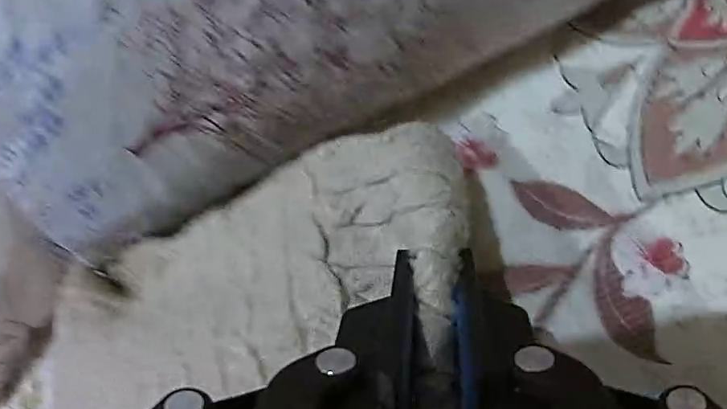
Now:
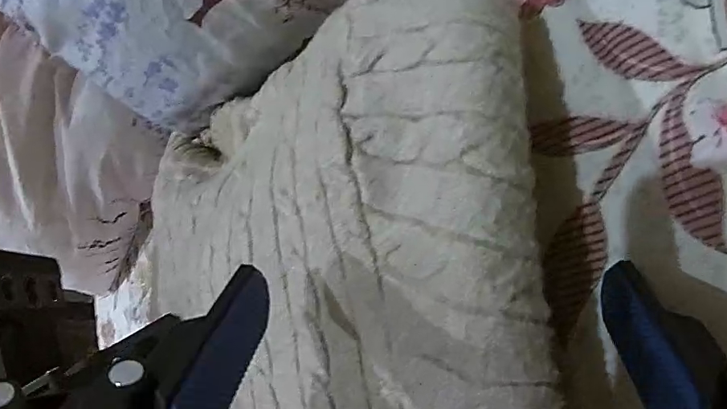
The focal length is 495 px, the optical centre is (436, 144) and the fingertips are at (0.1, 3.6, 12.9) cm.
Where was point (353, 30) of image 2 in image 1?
[316, 181]
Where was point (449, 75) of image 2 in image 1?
[409, 221]
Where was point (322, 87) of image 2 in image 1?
[293, 235]
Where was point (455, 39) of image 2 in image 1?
[414, 188]
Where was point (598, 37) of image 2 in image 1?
[530, 195]
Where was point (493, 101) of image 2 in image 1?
[444, 242]
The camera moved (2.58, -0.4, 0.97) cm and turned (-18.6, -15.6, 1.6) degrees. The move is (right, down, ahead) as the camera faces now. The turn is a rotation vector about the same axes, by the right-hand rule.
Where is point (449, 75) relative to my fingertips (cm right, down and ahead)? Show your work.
Match in image 1: (409, 221)
Lens distortion: small
Without the rotation = (409, 221) rotated by (18.6, 15.6, -1.6) degrees = (547, 57)
Disparity in x = 547 - 449 = 98 px
Pixels from centre = 547 - 436 = 111 px
Depth = (focal length * move right - pixels from centre * move ahead) / disparity = (495 * 2.58 - 111 * 0.97) / 98 = (1277.1 - 107.67) / 98 = 1169.43 / 98 = 11.9 cm
Right of the camera = (x - centre x) * depth / focal length = (449 - 436) * 11.9 / 495 = 0.3 cm
Down from the camera = (y - centre y) * depth / focal length = (75 - 144) * 11.9 / 495 = -1.7 cm
From the fingertips = (right, down, depth) - fingertips = (0.3, -1.7, 11.9) - (0.1, 3.6, 12.9) = (0.2, -5.3, -1.0) cm
Between the fingers? no
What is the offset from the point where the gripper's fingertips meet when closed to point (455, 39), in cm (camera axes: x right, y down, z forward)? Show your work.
Match in image 1: (414, 188)
Lens distortion: small
Without the rotation = (414, 188) rotated by (18.6, 15.6, -1.6) degrees = (552, 22)
Disparity in x = 552 - 455 = 97 px
Pixels from centre = 552 - 436 = 116 px
Depth = (focal length * move right - pixels from centre * move ahead) / disparity = (495 * 2.58 - 116 * 0.97) / 97 = (1277.1 - 112.52) / 97 = 1164.58 / 97 = 12.0 cm
Right of the camera = (x - centre x) * depth / focal length = (455 - 436) * 12.0 / 495 = 0.5 cm
Down from the camera = (y - centre y) * depth / focal length = (39 - 144) * 12.0 / 495 = -2.5 cm
From the fingertips = (right, down, depth) - fingertips = (0.5, -2.5, 12.0) - (0.1, 3.6, 12.9) = (0.4, -6.1, -0.9) cm
Between the fingers? no
